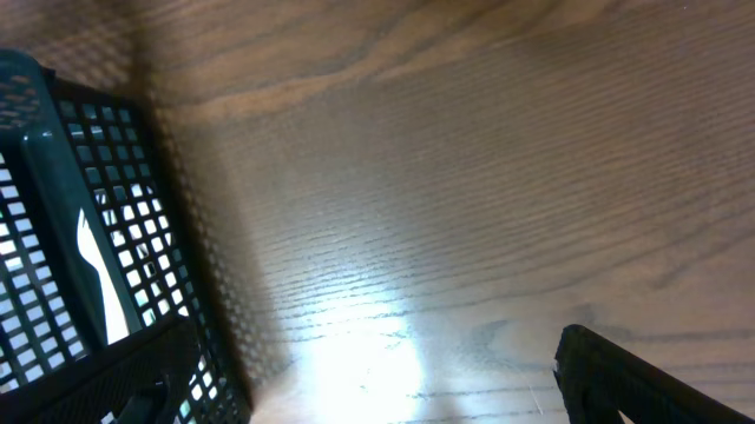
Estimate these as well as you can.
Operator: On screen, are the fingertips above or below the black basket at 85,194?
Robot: Below
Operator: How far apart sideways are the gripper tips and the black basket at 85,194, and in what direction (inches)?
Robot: 5.9 inches to the left
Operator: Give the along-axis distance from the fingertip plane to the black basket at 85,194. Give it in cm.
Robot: Approx. 10.8 centimetres
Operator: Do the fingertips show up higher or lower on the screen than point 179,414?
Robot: Higher
